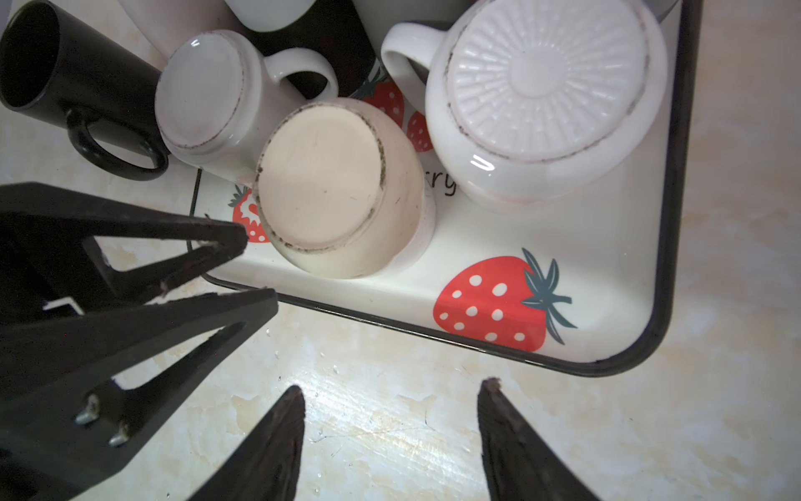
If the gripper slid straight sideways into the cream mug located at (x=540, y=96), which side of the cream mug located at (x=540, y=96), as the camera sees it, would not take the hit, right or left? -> right
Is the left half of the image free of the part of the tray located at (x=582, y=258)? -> yes
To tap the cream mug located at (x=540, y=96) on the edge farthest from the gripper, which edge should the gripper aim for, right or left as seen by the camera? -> right
